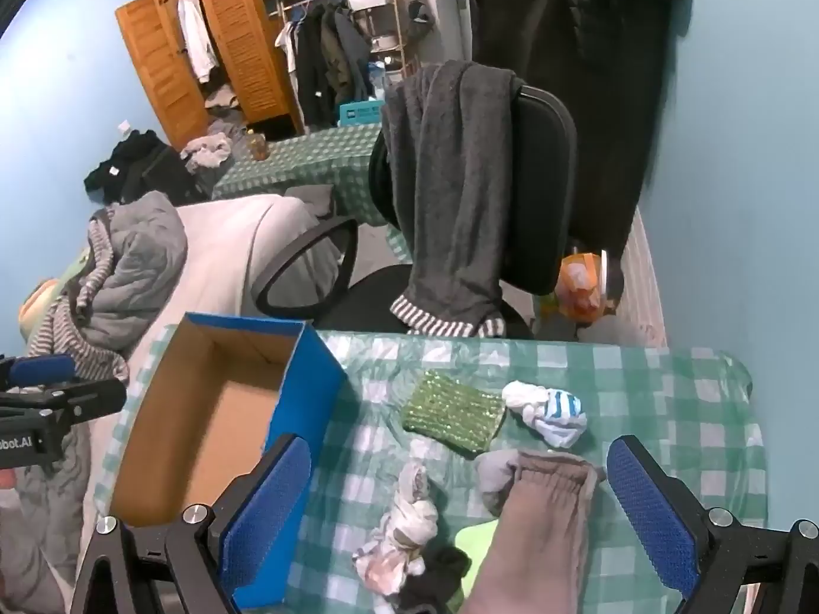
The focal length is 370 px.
The length of the glittery green knitted cloth @ (445, 409) is about 10.4 cm.
In camera coordinates, the glittery green knitted cloth @ (445, 409) has a depth of 39.6 cm.
